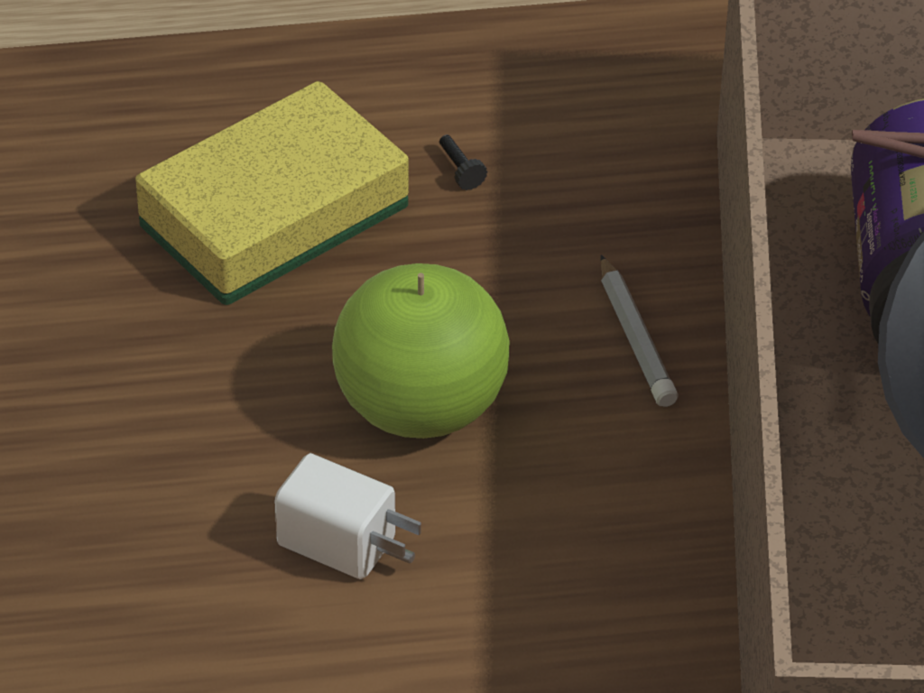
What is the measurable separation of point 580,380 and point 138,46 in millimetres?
286

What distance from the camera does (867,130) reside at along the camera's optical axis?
1400 mm

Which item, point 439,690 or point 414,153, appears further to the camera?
point 414,153

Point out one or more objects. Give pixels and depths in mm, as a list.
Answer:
- bolt (466, 168): 1447 mm
- sponge (272, 192): 1411 mm

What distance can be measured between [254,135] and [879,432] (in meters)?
0.299

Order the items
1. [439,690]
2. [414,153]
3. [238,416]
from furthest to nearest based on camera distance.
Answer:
[414,153] > [238,416] > [439,690]

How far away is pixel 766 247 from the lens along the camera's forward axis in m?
1.263

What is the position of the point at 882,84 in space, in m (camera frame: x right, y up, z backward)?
(0.183, 0.114, -1.453)

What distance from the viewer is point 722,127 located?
1.449m

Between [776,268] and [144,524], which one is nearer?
[144,524]

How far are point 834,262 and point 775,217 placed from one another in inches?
1.42

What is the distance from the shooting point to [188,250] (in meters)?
1.409

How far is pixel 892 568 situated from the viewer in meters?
1.306

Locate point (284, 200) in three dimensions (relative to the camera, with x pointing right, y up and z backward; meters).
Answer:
(-0.075, 0.062, -1.408)

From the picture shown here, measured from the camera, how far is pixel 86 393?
1371 mm

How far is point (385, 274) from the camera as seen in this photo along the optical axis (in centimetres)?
133.5

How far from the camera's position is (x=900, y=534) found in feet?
4.326

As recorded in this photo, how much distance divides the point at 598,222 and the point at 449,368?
0.524 feet
